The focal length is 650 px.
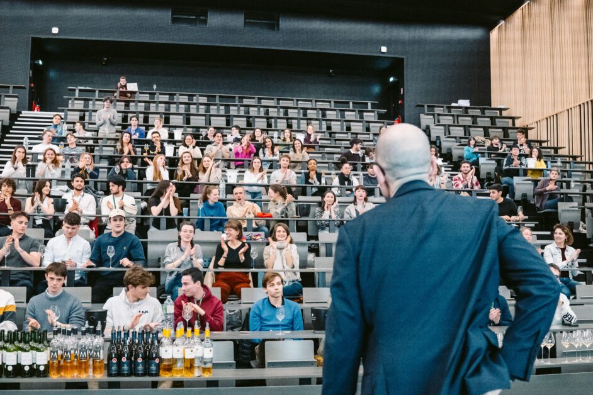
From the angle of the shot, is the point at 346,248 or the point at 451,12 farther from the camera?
the point at 451,12

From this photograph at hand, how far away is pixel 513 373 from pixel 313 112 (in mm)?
12153

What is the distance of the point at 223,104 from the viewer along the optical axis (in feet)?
44.7

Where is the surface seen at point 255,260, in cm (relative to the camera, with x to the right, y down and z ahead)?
(-38, 59, 607)

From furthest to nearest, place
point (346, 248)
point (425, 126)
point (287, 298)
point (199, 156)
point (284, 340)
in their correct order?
point (425, 126), point (199, 156), point (287, 298), point (284, 340), point (346, 248)

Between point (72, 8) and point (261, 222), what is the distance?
9.74 metres

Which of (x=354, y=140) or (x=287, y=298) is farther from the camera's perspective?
(x=354, y=140)

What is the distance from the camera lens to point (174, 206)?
6.71 m

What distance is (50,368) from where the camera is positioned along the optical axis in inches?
123

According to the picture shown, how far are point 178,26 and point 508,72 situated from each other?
7543 mm

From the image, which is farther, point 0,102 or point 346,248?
point 0,102

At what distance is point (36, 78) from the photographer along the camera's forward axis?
49.3 feet

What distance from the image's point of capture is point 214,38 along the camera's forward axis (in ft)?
47.7

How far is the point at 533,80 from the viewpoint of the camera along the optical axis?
551 inches

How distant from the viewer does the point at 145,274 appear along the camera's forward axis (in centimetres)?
410

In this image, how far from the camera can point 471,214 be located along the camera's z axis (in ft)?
4.45

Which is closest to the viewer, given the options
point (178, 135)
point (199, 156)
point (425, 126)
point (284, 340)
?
point (284, 340)

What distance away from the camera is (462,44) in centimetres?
1556

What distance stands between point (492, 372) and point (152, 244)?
511cm

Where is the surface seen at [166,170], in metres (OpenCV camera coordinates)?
(-1.62, -0.33, 8.09)

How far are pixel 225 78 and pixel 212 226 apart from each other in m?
9.40

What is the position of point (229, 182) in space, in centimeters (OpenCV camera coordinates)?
(-84, -19, 810)

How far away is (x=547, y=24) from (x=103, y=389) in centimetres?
1268
